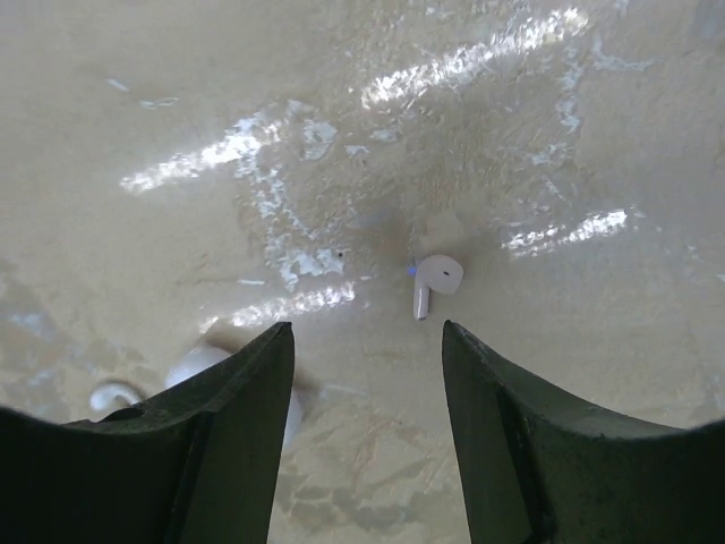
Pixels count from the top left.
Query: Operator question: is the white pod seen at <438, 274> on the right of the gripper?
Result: Yes
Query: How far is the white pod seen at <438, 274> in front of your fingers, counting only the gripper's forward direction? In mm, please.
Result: 41 mm
